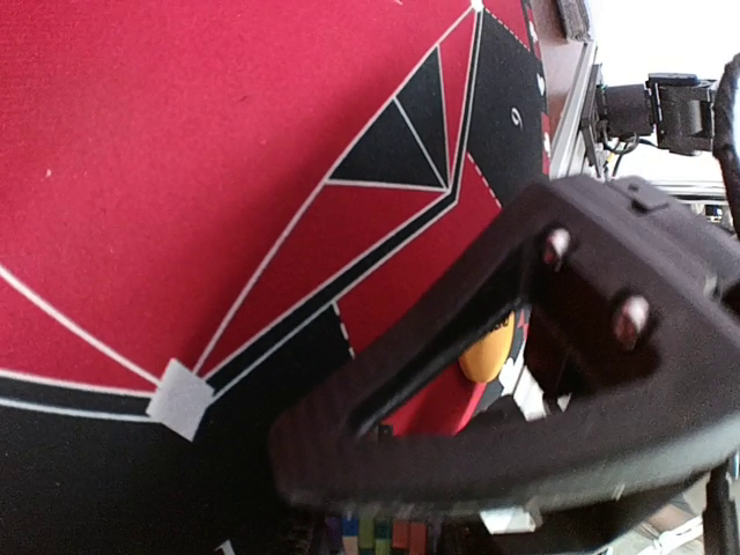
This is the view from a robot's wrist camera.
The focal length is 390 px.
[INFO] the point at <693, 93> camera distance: 261 mm.
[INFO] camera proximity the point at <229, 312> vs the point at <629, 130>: The point at <229, 312>.
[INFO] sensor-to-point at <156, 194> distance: 63 mm.
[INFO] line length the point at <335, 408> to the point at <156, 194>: 52 mm.
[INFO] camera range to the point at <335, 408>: 68 mm.
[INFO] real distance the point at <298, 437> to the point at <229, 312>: 29 mm.
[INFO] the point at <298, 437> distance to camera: 66 mm.
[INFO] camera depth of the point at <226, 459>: 76 mm.
